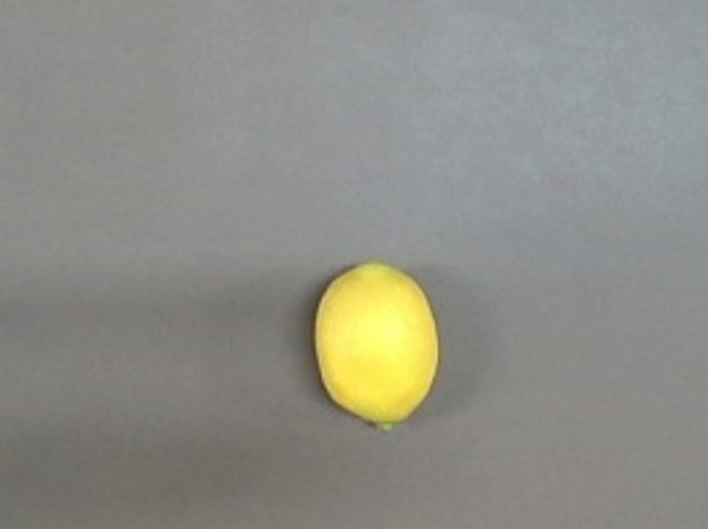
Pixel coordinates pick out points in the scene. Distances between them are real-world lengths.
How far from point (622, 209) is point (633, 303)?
0.054 m

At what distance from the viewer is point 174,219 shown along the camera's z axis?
588 mm

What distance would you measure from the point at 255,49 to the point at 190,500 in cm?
25.8

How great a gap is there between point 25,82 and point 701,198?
0.379 meters

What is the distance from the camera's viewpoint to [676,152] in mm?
576

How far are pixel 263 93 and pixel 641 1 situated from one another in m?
0.213

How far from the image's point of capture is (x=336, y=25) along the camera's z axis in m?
0.576

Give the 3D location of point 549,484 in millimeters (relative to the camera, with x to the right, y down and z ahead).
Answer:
(113, 127, 596)

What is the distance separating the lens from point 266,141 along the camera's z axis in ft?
1.912

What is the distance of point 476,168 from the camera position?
581 mm

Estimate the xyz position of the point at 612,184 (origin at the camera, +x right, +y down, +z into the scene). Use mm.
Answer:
(144, -44, 579)

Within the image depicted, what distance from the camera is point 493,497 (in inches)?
23.52

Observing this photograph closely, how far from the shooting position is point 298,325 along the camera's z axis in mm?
592

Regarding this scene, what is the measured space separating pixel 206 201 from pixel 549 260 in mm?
194

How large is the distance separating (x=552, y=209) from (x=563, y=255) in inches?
1.04

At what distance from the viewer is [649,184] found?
57.8cm

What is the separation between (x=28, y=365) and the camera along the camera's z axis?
59.8cm

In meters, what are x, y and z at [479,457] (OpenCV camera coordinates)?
(0.072, 0.111, 0.596)
